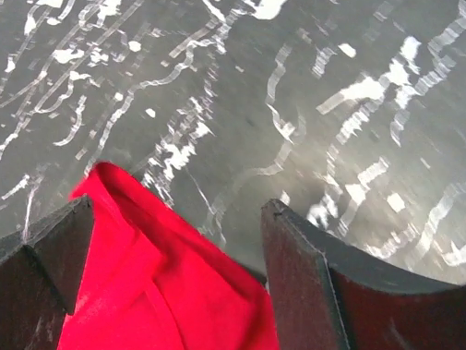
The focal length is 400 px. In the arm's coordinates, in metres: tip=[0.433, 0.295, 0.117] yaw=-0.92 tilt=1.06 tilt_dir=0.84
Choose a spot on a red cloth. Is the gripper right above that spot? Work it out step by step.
Red cloth: at (173, 317)
Spot straight below the gripper: (230, 213)
Error right in the picture ~ -0.034 m
Error up in the picture ~ -0.061 m
Picture right, in the arm's axes = (cos(yaw), sin(yaw)) = (cos(-0.92), sin(-0.92)) = (0.606, -0.796)
Picture up, in the arm's axes = (-sin(yaw), cos(yaw)) = (0.796, 0.606)
Move = error right * picture right + error up * picture up = -0.034 * (0.606, -0.796) + (-0.061) * (0.796, 0.606) = (-0.069, -0.010) m
Target = tip + move = (0.433, 0.295) + (-0.069, -0.010) = (0.364, 0.285) m
Distance to move = sqrt((-0.069)**2 + (-0.010)**2) = 0.070 m
Lined up (within 0.02 m)? 0.070 >= 0.02, so no
